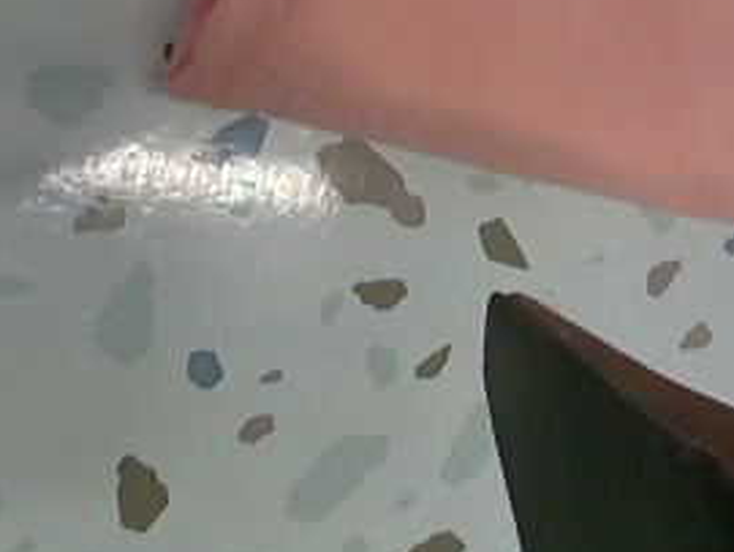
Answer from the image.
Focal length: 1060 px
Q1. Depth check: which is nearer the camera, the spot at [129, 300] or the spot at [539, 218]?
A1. That would be the spot at [129, 300].

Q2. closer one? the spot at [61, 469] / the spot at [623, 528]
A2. The spot at [623, 528] is closer to the camera.

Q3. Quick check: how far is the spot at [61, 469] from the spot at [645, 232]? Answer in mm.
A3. Just about 146 millimeters.

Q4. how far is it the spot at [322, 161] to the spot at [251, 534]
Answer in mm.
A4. Roughly 88 millimeters.

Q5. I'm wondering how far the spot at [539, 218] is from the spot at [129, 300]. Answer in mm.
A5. About 96 millimeters.

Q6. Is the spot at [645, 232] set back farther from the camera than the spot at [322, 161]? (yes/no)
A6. yes

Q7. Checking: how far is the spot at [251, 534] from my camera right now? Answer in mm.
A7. Its depth is about 245 millimeters.

